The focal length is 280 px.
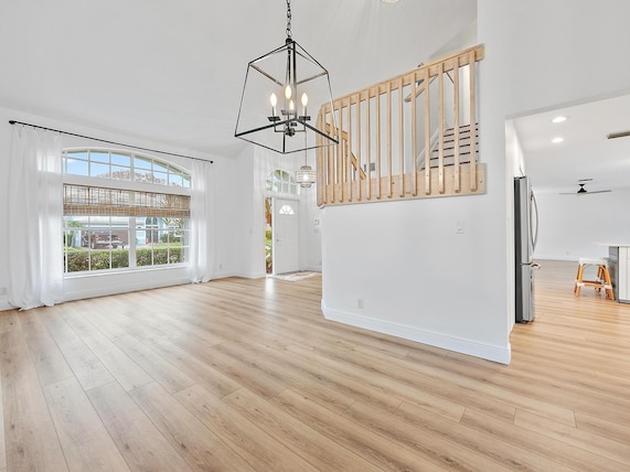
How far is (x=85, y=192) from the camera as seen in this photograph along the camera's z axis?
16.2 ft

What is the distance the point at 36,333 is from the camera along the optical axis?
3.22m

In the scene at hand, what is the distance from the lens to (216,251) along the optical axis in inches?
274

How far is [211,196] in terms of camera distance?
6572 millimetres

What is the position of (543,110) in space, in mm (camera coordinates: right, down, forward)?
(1884, -1035, 2379)

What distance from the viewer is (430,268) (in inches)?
114

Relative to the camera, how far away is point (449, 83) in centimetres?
569

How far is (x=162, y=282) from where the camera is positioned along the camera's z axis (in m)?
5.98

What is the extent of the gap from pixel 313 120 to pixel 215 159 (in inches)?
101

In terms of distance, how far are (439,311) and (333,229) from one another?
1535 millimetres

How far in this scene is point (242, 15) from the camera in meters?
3.68

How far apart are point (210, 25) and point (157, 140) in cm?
287

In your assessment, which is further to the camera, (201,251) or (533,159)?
(201,251)

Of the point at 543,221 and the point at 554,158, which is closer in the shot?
the point at 554,158

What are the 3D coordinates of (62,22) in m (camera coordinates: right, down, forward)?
(-2.93, -2.47, 3.21)

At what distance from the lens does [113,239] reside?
212 inches

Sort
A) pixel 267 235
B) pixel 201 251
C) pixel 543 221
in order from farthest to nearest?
pixel 543 221, pixel 267 235, pixel 201 251

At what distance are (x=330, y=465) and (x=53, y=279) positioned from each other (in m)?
5.29

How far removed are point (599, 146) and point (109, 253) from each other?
8337mm

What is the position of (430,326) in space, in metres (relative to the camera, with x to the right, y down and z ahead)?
(1.18, 0.93, 2.92)

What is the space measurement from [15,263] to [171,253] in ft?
8.20

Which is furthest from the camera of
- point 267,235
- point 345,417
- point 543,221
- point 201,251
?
point 543,221
